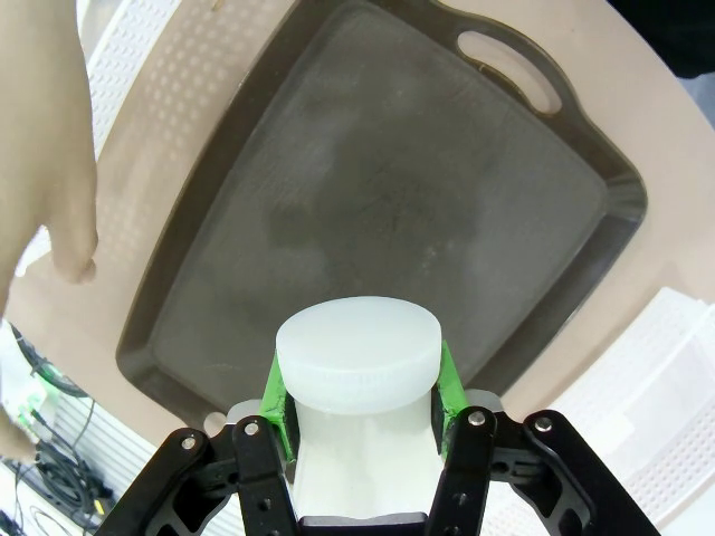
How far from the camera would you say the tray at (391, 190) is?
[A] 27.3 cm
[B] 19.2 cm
A
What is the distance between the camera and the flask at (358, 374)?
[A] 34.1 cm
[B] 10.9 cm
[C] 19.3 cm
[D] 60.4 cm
B
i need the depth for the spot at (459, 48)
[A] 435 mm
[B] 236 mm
B
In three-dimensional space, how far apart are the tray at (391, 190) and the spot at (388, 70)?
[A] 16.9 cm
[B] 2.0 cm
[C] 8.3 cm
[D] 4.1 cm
C
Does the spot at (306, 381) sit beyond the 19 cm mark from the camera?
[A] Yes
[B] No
B
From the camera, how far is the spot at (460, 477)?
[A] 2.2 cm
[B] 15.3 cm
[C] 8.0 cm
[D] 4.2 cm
C
